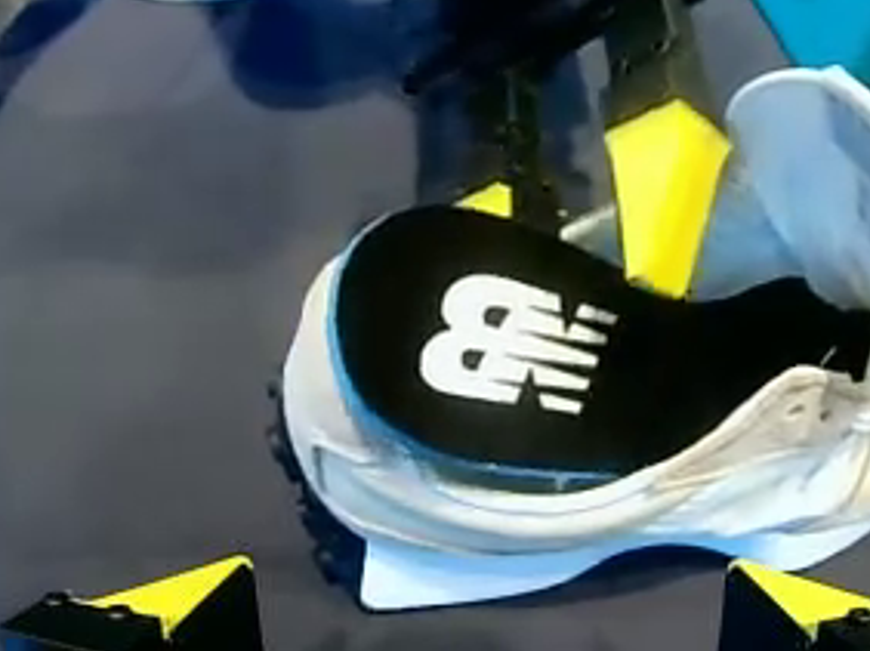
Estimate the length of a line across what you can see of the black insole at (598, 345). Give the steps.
Real span ≈ 4.8 cm
Opposite edges: (572, 474), (615, 268)
Span in pixels = √((615 − 572)² + (474 − 268)²) = 210 px
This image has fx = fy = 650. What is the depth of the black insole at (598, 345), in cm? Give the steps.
Distance from the camera = focal length × real span / span in pixels = 650 × 4.8 / 210 = 14.9 cm
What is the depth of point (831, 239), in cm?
15.0
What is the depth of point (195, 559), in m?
0.213
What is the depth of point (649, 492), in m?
0.148
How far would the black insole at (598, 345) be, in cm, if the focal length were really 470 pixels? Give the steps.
Distance from the camera = focal length × real span / span in pixels = 470 × 4.8 / 210 = 10.7 cm
